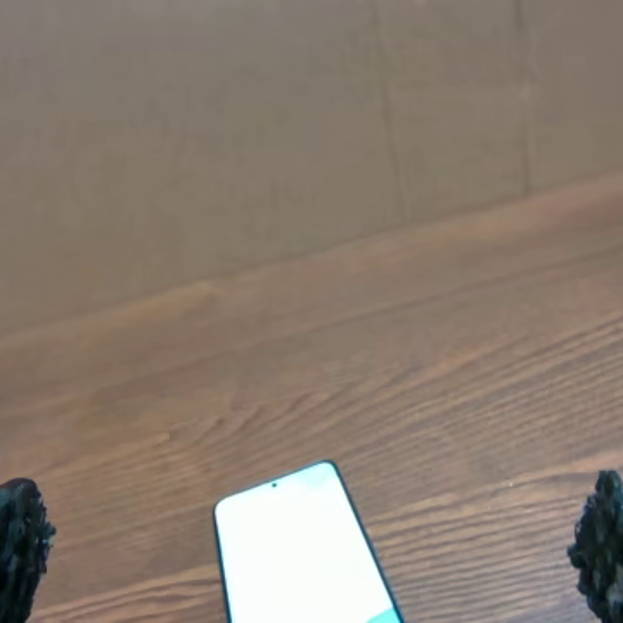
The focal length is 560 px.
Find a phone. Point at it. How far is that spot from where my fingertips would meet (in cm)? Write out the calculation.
Where the fingertips would meet: at (316, 511), depth ≈ 9.5 cm
Phone: at (300, 565), depth ≈ 27.9 cm
Ahead = object depth − fingertip depth = 27.9 − 9.5 = 18.4 cm
Right of the fingertips ≈ -1.0 cm
Down from the fingertips ≈ 9.2 cm
Straight-line distance = √(ahead² + right² + down²) = √(18.4² + (-1.0)² + 9.2²) = 20.6 cm
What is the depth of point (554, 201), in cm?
60.9
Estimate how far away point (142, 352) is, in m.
0.521
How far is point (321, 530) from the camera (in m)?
0.294
